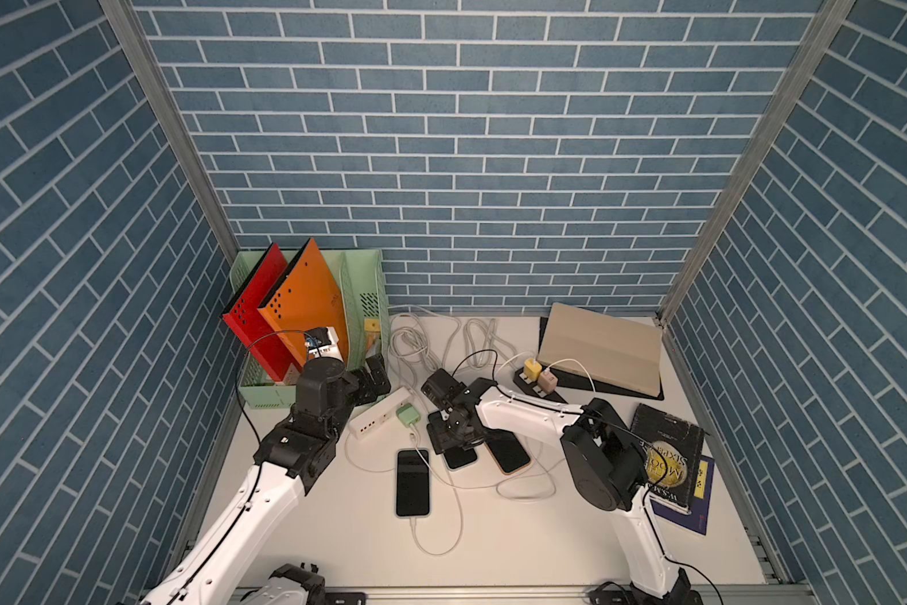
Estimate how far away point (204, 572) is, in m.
0.423
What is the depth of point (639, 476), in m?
0.586
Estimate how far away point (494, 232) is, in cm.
105.6
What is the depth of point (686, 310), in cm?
119.4
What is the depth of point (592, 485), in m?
0.562
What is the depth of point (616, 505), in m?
0.554
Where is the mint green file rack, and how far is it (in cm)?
(245, 263), 100.3 cm
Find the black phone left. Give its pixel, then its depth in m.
(412, 472), 0.916 m
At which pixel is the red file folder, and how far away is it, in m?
(242, 312), 0.842 m
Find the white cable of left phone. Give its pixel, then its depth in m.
(455, 491), 0.905 m
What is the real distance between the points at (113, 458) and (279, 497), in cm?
42.1
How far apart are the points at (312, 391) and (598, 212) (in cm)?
80.9
